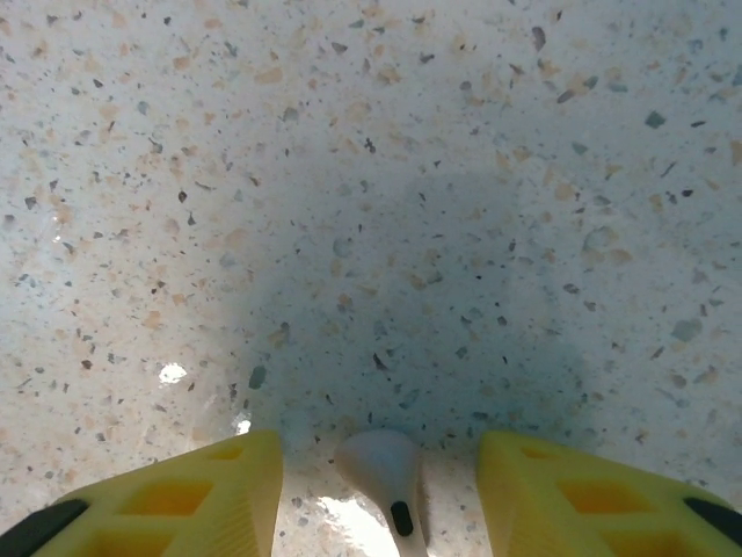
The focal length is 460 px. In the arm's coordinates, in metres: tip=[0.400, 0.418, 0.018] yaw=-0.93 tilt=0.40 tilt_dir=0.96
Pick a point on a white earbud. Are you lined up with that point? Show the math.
White earbud: pixel (385, 470)
Spot straight below the gripper: (379, 451)
Error right in the image ~ 0.002 m
Error up in the image ~ 0.000 m
Image right, in the arm's axes = (cos(yaw), sin(yaw)) = (cos(-0.93), sin(-0.93)) = (0.598, -0.802)
Image up, in the arm's axes = (-sin(yaw), cos(yaw)) = (0.802, 0.598)
Move = error right * image right + error up * image up = 0.002 * (0.598, -0.802) + 0.000 * (0.802, 0.598) = (0.001, -0.002) m
New position = tip + move = (0.400, 0.418) + (0.001, -0.002) = (0.401, 0.416) m
Distance to move = sqrt(0.001**2 + (-0.002)**2) = 0.002 m
Lined up (within 0.02 m)? 0.002 < 0.02, so yes
